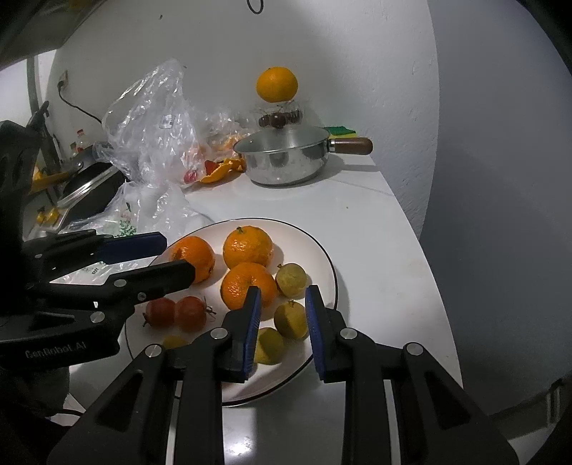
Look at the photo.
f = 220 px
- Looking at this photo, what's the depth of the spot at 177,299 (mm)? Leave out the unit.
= 183
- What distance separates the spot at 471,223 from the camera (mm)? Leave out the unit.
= 284
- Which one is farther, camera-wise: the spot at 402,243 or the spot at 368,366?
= spot at 402,243
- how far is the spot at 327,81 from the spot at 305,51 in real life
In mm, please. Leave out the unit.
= 104
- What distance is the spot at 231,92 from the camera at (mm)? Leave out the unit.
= 527
